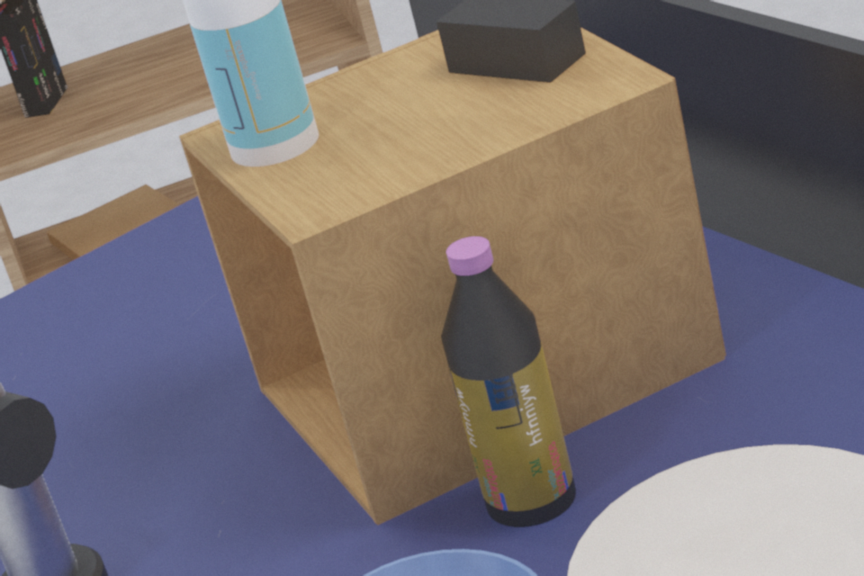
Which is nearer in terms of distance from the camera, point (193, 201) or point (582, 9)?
point (582, 9)

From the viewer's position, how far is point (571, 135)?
4.810 ft

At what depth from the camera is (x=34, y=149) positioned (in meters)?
2.708

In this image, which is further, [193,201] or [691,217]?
[193,201]

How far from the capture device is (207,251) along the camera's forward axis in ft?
6.464

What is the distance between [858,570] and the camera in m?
1.348

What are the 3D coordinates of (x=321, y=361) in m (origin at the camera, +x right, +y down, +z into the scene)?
(-0.093, 0.062, 1.729)

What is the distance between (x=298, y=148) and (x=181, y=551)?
319mm

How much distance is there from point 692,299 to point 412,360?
0.236m

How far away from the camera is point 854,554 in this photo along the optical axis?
1362mm

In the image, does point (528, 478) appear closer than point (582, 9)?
Yes

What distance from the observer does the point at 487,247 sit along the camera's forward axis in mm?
1394

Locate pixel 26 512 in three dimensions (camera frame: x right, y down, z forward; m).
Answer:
(-0.287, 0.159, 1.446)

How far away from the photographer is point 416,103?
5.103 feet

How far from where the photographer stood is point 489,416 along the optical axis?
1.431 m

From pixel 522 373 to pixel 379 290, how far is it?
119mm

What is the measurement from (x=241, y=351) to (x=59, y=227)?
49.84 inches
